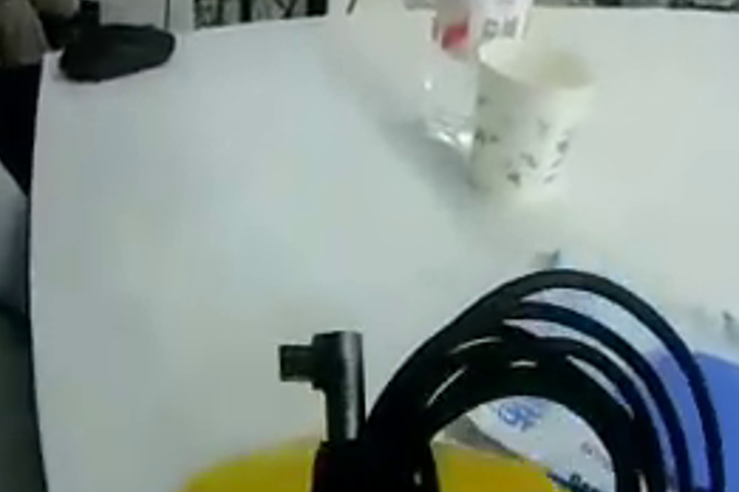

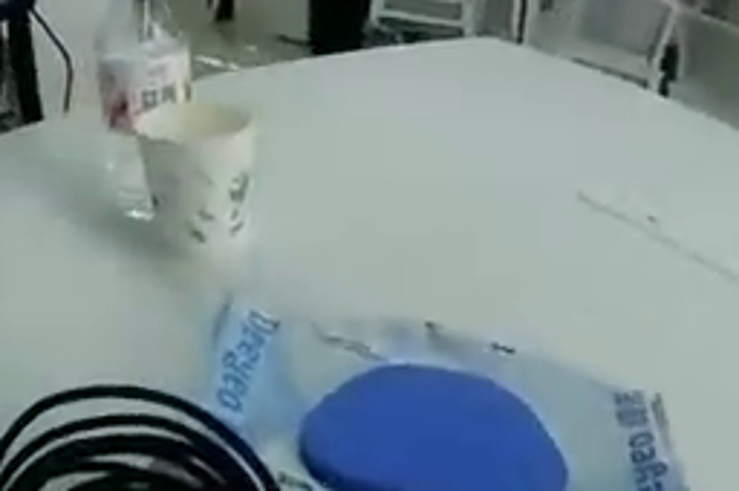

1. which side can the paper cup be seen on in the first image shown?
right
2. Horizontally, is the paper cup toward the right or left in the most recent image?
left
